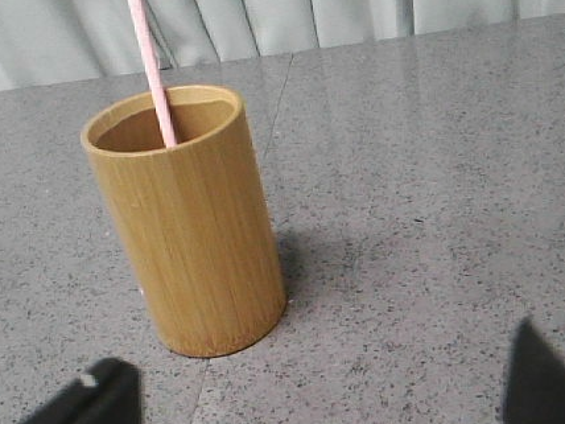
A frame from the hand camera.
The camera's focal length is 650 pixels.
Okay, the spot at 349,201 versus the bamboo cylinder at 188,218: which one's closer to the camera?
Should be the bamboo cylinder at 188,218.
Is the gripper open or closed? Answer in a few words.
It is open.
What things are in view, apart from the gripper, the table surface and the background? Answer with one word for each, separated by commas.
cup, stick
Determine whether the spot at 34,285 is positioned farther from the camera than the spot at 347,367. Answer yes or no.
yes
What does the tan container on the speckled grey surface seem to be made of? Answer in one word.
Bamboo
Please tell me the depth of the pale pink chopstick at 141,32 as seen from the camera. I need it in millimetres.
It's roughly 339mm from the lens.
